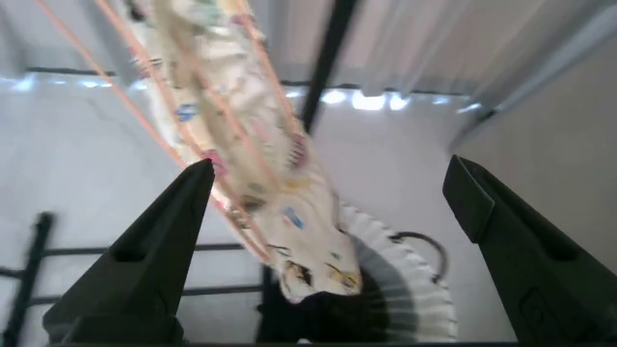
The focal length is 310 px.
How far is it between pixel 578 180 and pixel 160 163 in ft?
4.564

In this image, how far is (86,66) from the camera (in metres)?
1.228

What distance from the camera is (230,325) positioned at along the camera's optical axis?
3.222ft

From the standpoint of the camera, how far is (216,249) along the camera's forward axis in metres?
1.070

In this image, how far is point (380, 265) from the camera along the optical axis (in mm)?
895

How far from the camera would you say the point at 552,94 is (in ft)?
3.288

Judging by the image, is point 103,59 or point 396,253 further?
point 103,59

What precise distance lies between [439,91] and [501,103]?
281 mm

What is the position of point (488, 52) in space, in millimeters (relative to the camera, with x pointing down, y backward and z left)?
(-502, -1303, -777)

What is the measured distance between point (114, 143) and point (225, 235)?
55.1 centimetres

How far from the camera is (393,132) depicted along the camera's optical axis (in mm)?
1420

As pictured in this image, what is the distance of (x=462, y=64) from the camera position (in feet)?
4.500

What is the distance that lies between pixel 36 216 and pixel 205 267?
1.890ft

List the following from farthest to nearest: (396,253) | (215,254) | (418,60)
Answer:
(418,60) > (215,254) > (396,253)

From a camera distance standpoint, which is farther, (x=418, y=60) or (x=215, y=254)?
(x=418, y=60)

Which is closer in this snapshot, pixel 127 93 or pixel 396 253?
pixel 396 253

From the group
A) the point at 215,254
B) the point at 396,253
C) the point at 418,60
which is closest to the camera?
the point at 396,253

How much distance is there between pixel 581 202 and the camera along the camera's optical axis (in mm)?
917

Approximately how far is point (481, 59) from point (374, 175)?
27.53 inches

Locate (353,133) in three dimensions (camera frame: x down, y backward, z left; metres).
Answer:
(-0.168, -1.379, -0.214)

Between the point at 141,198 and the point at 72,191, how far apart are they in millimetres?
225

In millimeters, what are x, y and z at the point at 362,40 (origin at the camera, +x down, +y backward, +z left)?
(-518, -1233, -231)

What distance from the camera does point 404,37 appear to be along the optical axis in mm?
1210
